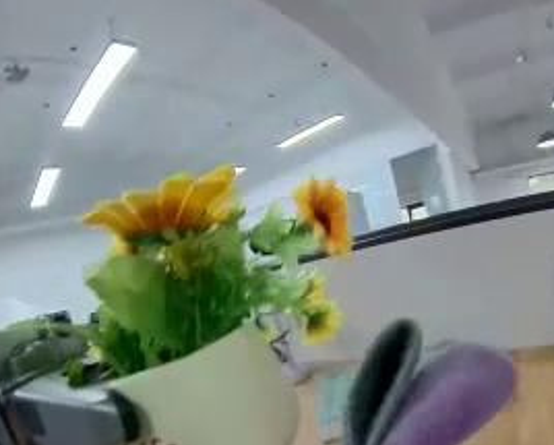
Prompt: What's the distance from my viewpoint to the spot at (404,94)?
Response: ~259.0 cm

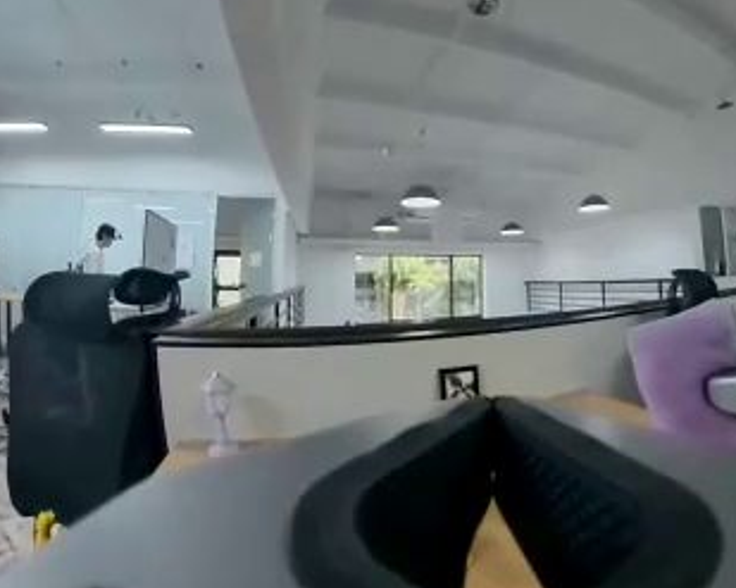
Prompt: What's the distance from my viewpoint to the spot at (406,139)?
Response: ~507.6 cm

